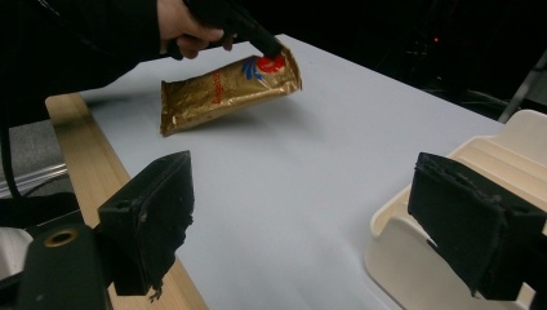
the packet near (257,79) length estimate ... 19.5 centimeters.
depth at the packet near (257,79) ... 36.9 centimeters.
